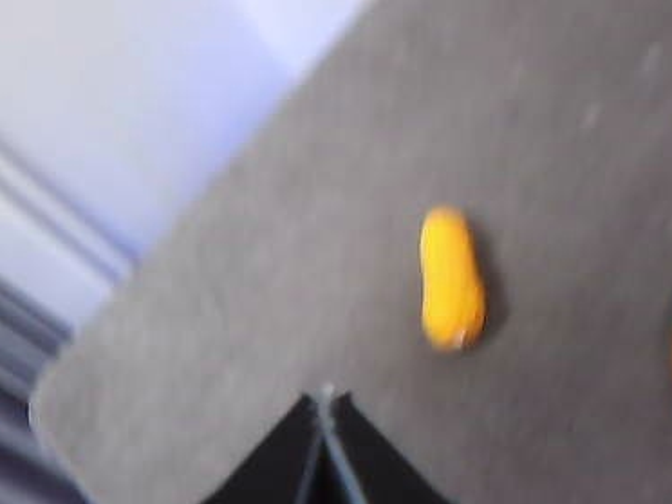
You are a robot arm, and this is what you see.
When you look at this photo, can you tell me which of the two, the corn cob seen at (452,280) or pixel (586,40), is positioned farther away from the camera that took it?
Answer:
pixel (586,40)
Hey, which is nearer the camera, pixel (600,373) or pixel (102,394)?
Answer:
pixel (600,373)
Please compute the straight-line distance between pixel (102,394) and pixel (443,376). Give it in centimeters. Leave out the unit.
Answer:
37.9
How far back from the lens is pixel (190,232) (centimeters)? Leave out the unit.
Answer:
90.5
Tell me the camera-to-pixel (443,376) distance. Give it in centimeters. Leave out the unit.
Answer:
59.8
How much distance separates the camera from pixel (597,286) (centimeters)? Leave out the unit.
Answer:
57.4
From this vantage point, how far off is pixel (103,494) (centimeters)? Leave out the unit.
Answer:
71.7
